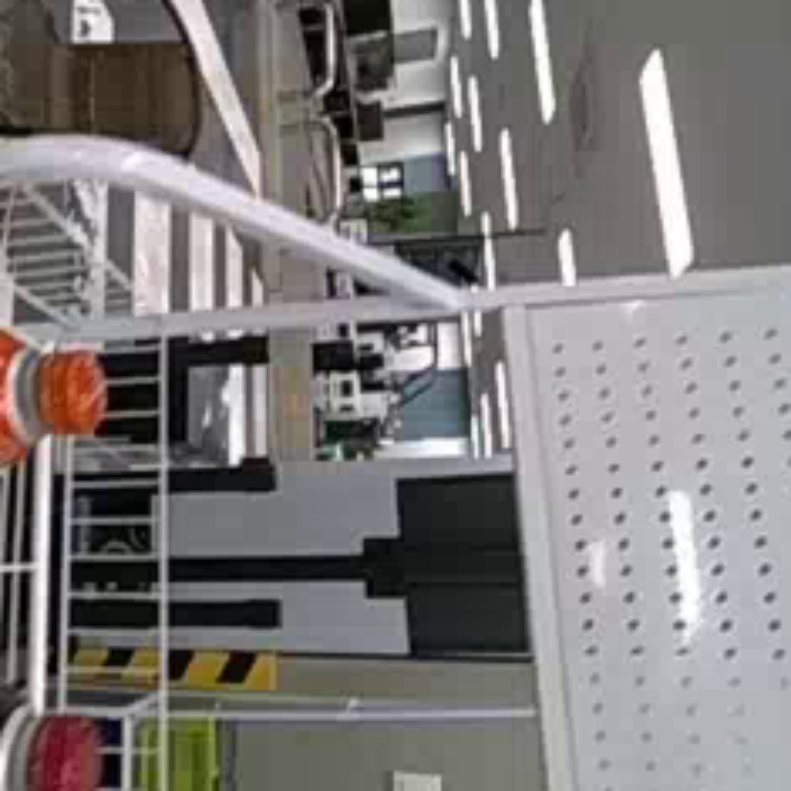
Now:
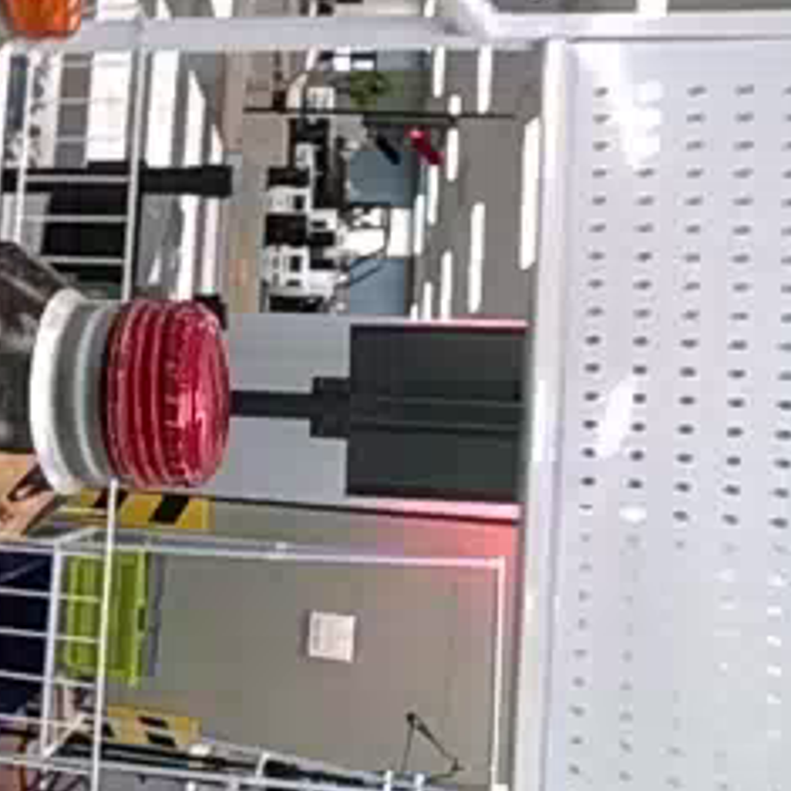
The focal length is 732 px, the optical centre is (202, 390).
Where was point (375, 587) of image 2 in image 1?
[453, 743]
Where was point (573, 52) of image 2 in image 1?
[527, 313]
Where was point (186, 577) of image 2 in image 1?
[257, 742]
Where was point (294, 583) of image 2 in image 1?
[370, 744]
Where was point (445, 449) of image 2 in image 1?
[504, 602]
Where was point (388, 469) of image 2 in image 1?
[447, 626]
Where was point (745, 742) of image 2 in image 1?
out of view
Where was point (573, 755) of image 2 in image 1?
out of view
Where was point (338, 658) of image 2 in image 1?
out of view
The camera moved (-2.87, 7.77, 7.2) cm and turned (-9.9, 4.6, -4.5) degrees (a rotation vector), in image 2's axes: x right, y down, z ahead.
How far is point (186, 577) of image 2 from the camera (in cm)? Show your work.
Same point in image 1: (257, 742)
Lens distortion: small
Corrected for the turn = (257, 742) rotated by (9.9, -4.6, 4.5) degrees = (175, 597)
Shift in y = 597 - 577 = 20 px
Pixels from centre = 597 - 390 = 207 px
Depth = (focal length * move down - pixels from centre * move ahead) / shift = (732 * 7.77 - 207 * 7.2) / 20 = (5687.64 - 1490.4) / 20 = 4197.24 / 20 = 209.9 cm
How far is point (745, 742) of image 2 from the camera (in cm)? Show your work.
Same point in image 1: out of view, so can't triangulate
Depth by eye ~ 38.5 cm
